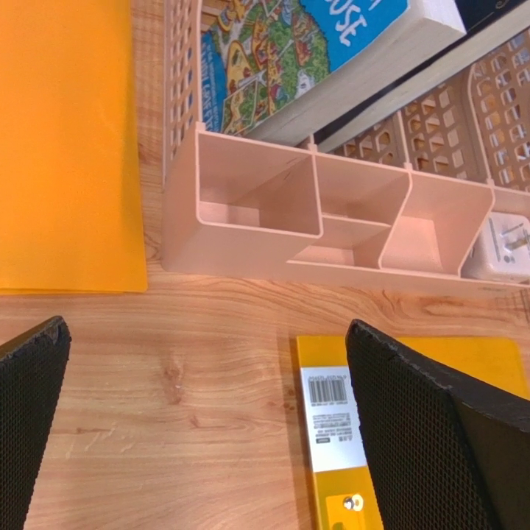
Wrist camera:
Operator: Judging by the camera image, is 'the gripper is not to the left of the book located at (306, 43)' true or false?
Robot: False.
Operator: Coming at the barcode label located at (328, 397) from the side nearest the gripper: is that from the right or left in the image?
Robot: Left.
